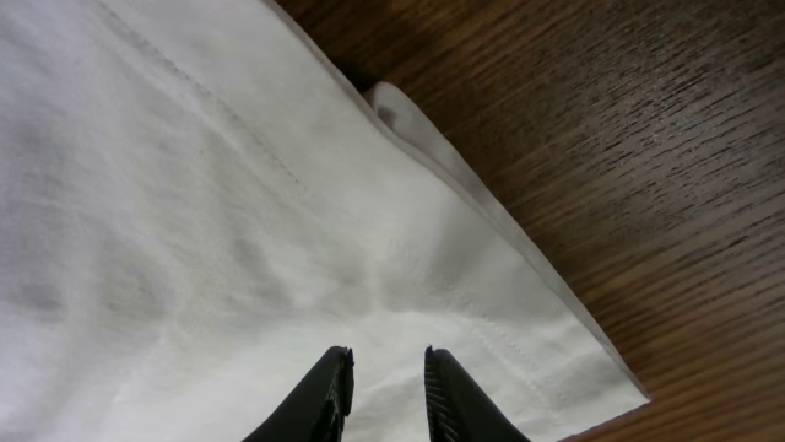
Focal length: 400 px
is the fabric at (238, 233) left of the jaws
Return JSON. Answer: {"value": true}
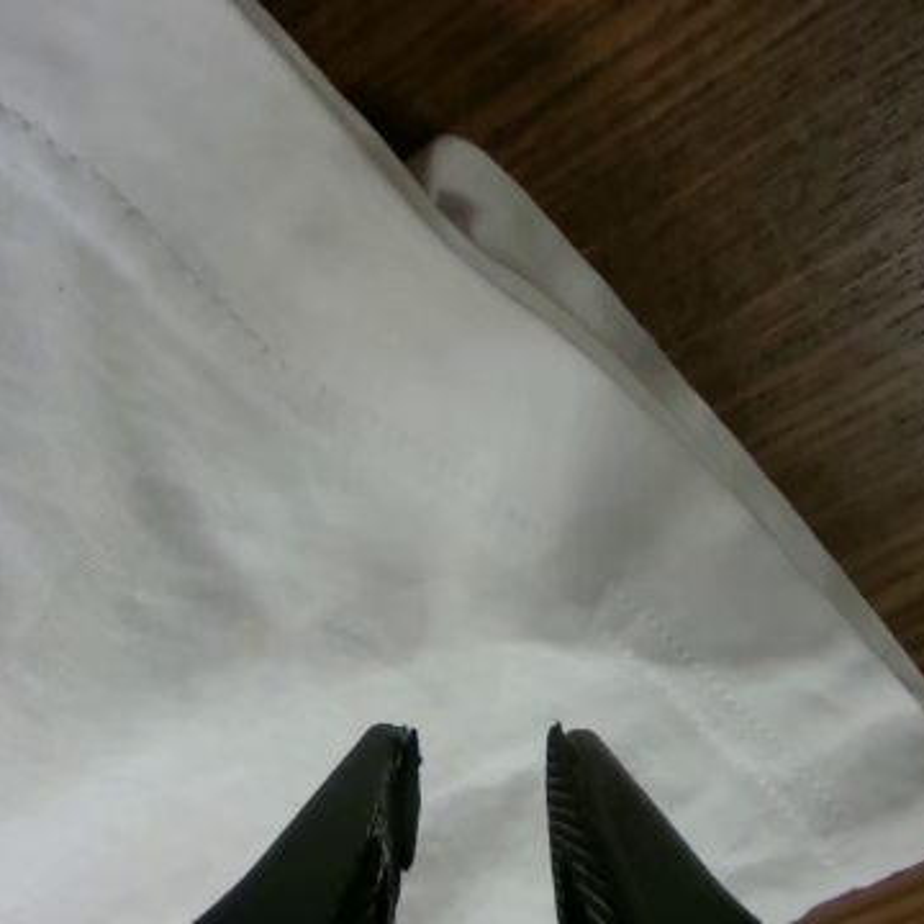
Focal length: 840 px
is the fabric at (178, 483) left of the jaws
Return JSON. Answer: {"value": true}
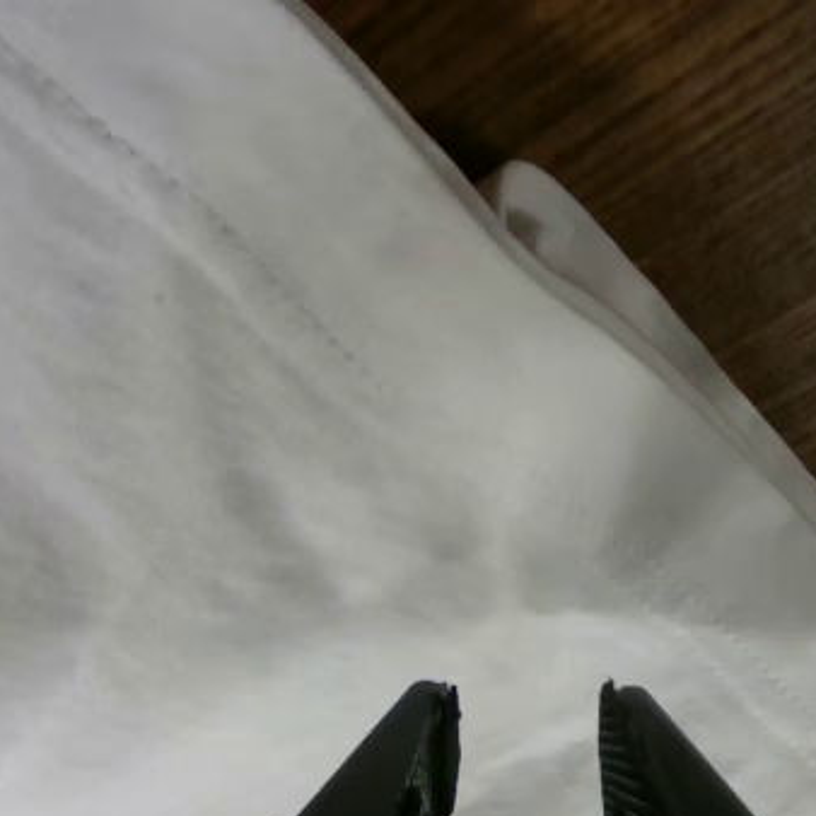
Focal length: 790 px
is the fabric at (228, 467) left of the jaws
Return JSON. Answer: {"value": true}
